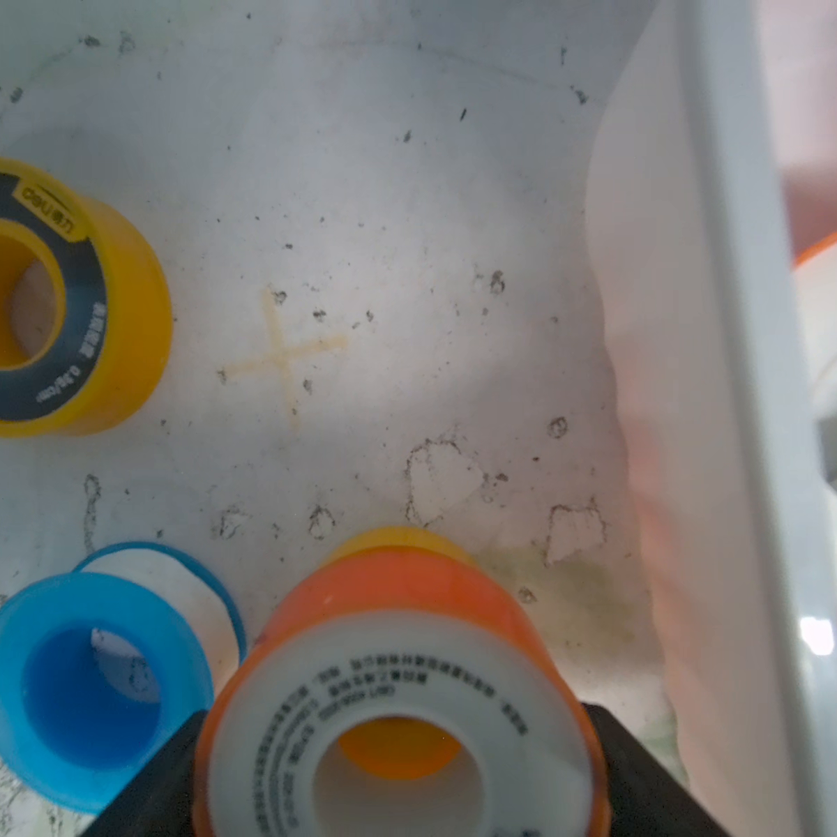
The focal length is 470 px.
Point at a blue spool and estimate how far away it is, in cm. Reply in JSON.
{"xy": [73, 734], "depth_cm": 11.0}
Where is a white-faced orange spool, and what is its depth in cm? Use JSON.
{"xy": [399, 620], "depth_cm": 6.5}
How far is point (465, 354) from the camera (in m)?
0.113
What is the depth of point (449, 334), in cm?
11.2
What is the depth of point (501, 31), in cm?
10.4
